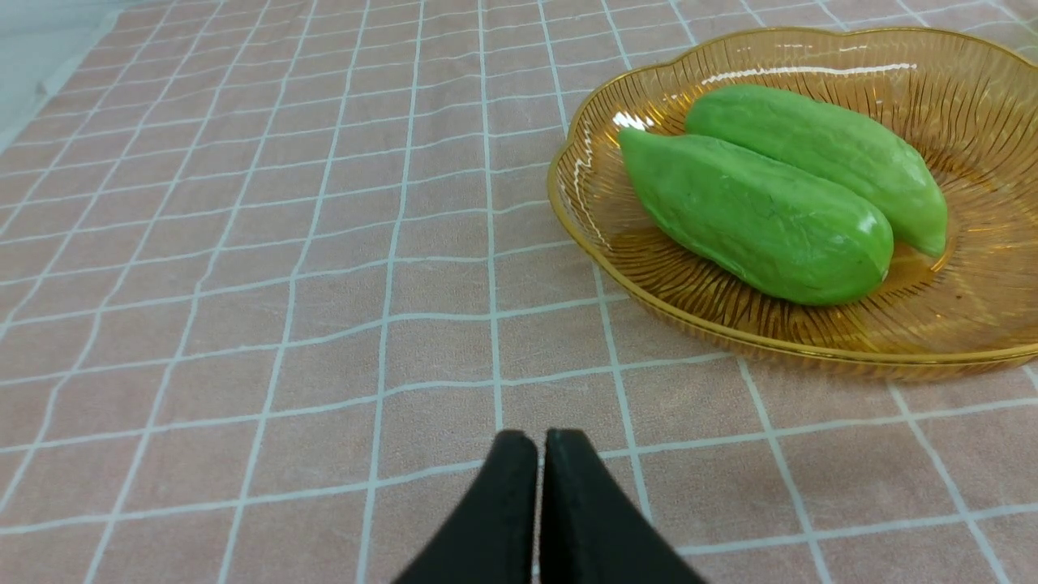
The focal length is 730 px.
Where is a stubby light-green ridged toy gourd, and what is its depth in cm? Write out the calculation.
Position in the image: (805, 132)
Edge pixels: (712, 90), (947, 211)
Size in the image = √((947 − 712)² + (211 − 90)²) = 264 px
Real size ≈ 11.3 cm
Depth = focal length × real size ÷ size in the image = 730 × 11.3 ÷ 264 = 31.2 cm
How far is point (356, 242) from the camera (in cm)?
36.9
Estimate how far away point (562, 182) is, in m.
0.336
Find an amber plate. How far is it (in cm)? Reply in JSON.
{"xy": [945, 325], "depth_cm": 27.9}
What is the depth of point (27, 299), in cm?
36.6
